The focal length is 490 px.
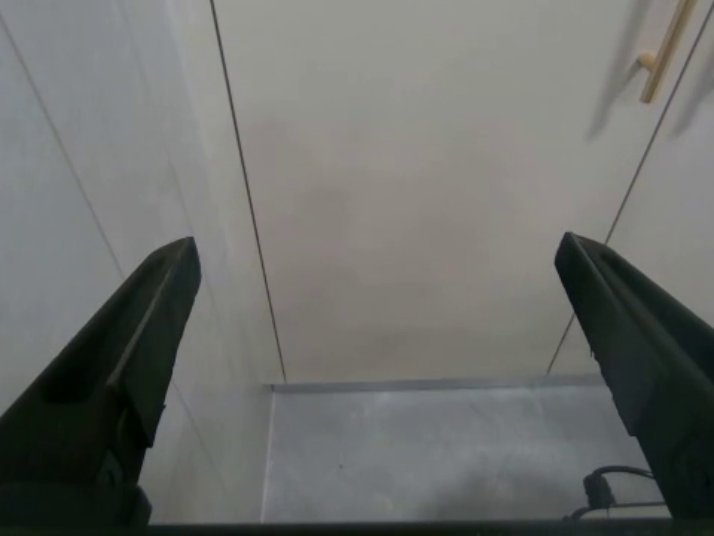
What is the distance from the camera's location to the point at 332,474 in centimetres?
75.3

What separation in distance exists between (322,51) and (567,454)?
71.3 cm

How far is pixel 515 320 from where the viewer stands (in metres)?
0.644

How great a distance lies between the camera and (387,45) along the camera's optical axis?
389 mm

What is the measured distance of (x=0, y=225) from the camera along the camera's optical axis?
6.70 inches

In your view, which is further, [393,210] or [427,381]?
[427,381]

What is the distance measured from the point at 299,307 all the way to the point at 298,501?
31.7 centimetres

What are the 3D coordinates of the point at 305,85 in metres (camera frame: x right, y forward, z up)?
(-0.043, 0.414, 0.154)

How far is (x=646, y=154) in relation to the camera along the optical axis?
45.6cm

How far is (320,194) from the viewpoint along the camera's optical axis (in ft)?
1.626

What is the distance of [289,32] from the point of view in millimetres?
382

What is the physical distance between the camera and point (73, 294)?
21.6cm

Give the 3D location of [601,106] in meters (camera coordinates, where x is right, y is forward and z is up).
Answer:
(0.211, 0.425, 0.139)

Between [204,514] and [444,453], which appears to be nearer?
[204,514]

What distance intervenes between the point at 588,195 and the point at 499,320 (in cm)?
21.1

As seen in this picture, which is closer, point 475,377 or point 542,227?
point 542,227

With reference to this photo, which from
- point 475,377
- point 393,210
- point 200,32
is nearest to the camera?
point 200,32

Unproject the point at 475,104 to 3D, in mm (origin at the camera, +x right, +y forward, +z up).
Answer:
(103, 426, 141)

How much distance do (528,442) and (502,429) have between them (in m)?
0.046

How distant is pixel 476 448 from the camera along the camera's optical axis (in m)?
0.785

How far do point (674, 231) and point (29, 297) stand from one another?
571mm

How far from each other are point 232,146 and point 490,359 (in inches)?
18.55

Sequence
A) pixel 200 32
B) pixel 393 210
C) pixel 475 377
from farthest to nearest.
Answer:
1. pixel 475 377
2. pixel 393 210
3. pixel 200 32
